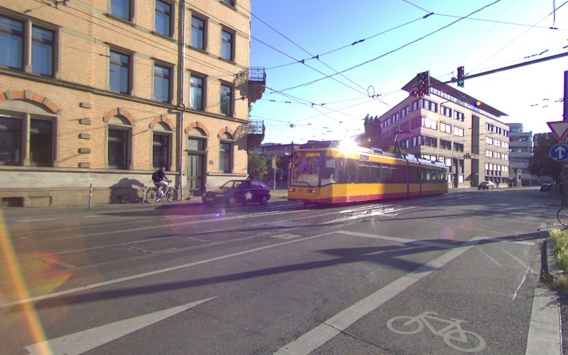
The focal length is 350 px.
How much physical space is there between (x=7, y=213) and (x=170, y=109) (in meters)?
9.13

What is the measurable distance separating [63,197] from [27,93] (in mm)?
4151

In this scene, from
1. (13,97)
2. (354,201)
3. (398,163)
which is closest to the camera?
(13,97)

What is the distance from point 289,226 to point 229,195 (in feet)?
25.7

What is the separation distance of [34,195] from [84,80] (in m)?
5.11

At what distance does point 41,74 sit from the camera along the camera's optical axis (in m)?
14.0

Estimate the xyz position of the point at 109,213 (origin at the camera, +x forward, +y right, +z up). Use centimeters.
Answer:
(1255, -616, -124)

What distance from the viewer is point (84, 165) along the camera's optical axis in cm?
1552

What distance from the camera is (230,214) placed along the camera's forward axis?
12.9m

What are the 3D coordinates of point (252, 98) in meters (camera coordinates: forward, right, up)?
(26.36, -2.34, 5.66)

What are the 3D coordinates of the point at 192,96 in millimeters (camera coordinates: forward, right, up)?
(20759, -5375, 4558)

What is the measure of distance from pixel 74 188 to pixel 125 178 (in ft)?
8.07

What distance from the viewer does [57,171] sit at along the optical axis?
1471cm

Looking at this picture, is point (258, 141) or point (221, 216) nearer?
point (221, 216)

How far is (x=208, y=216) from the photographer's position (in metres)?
11.9

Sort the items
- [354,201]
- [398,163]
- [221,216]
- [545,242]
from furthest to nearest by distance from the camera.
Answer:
[398,163] → [354,201] → [221,216] → [545,242]

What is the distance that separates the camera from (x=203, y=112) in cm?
2105

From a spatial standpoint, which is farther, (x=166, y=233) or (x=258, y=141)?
(x=258, y=141)

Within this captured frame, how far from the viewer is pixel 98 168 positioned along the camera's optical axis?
16167mm

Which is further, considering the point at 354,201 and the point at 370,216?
the point at 354,201

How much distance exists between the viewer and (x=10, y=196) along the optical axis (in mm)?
13496

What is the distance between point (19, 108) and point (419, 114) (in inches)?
2654

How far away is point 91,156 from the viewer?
52.3 feet
